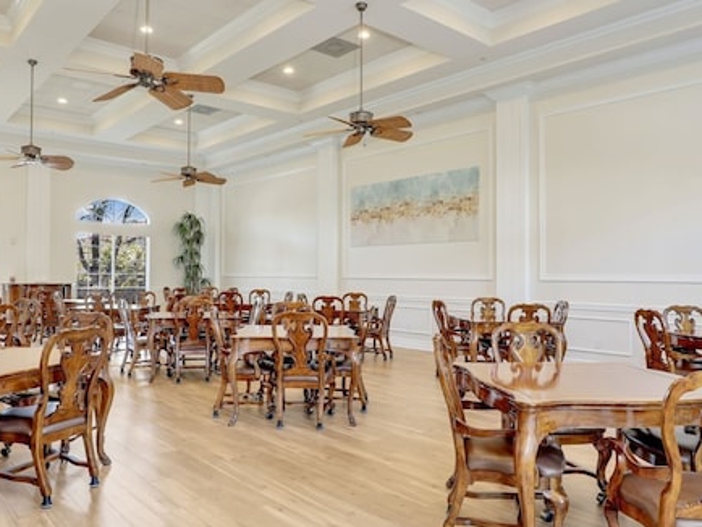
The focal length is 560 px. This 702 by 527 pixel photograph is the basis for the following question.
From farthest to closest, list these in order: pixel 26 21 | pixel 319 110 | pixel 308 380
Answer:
pixel 319 110 > pixel 26 21 > pixel 308 380

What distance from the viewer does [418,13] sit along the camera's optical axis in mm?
6189

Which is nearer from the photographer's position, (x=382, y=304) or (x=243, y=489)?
(x=243, y=489)

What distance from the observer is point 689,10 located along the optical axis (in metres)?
6.24

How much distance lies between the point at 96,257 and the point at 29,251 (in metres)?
1.55

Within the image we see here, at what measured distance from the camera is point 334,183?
10.7 metres

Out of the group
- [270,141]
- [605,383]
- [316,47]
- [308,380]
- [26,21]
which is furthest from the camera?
[270,141]

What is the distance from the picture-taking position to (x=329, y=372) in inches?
201

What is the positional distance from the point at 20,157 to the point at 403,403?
6.37 m

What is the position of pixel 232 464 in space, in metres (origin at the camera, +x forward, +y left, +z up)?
(3.92, 0.84, -1.40)

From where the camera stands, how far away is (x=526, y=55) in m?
7.50

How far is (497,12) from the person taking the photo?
278 inches

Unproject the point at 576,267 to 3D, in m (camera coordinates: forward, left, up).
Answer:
(7.66, -2.90, -0.03)

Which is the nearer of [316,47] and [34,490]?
[34,490]

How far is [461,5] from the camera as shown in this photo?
22.1 ft

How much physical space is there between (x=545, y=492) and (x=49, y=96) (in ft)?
32.6

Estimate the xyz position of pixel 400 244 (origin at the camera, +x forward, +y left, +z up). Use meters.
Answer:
(9.78, -0.82, 0.34)

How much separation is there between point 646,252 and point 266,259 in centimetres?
782

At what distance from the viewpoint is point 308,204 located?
11.6m

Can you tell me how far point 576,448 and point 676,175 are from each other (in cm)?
390

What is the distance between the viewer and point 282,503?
3.32 metres

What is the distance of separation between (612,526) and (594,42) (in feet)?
19.6

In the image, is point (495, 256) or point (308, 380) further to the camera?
point (495, 256)
